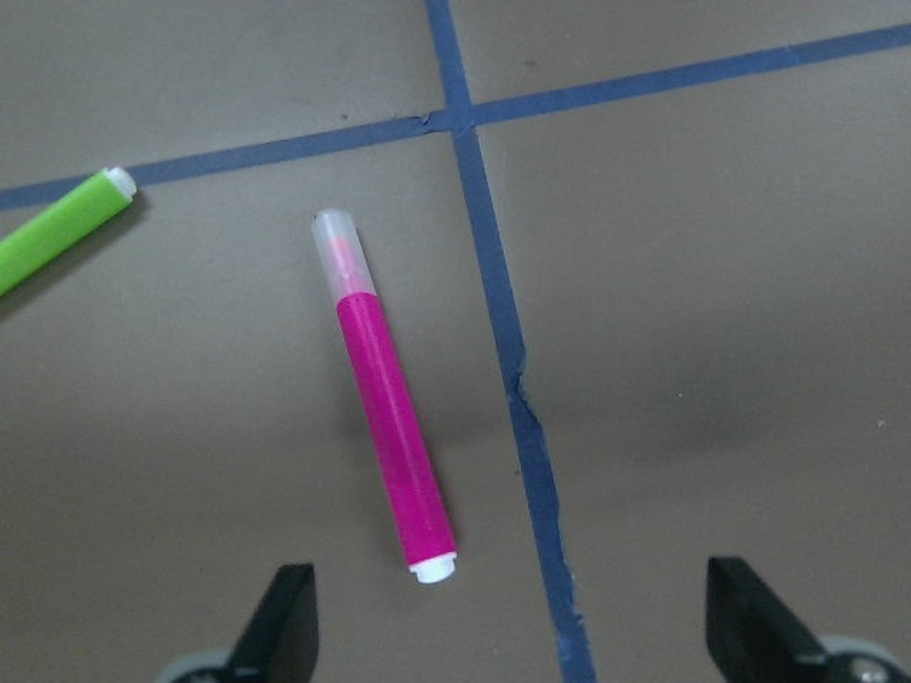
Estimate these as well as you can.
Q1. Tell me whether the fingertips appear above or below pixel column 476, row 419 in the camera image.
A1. Below.

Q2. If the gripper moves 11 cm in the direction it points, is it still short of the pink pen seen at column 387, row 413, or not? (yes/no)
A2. No.

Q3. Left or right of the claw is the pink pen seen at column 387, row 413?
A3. Left.

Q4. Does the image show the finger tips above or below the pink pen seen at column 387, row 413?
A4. Below.

